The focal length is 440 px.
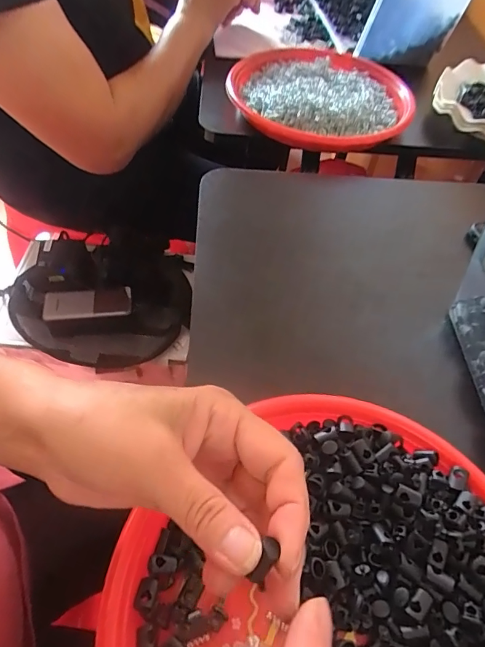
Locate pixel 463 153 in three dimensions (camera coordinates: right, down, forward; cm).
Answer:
(29.1, -22.4, 57.7)

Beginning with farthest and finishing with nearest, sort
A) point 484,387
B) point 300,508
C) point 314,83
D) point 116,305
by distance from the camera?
point 116,305 → point 314,83 → point 484,387 → point 300,508

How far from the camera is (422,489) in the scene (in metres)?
0.266

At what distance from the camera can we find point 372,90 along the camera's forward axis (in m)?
0.608

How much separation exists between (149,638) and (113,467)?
11.7cm

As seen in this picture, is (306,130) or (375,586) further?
(306,130)

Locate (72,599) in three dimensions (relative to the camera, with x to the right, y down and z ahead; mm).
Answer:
(-174, 282, 447)

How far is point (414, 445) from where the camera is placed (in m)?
0.290

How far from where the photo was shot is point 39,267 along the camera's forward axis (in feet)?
2.318

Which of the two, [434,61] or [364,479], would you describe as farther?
[434,61]

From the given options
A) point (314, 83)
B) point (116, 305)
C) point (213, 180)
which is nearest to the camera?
point (213, 180)

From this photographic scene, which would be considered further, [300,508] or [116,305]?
[116,305]

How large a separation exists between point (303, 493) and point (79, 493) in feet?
0.329

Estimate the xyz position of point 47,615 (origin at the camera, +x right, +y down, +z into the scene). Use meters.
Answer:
(-0.192, 0.288, 0.431)

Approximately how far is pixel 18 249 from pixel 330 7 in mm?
790

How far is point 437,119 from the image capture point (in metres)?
0.609

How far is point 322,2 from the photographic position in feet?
2.620

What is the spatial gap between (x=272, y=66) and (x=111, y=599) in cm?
63.5

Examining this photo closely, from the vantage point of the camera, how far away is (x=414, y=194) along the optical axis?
49.3cm

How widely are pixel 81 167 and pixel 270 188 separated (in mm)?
275

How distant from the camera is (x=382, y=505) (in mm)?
262

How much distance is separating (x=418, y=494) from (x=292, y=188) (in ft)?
1.099

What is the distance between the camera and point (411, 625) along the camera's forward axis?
0.229 m
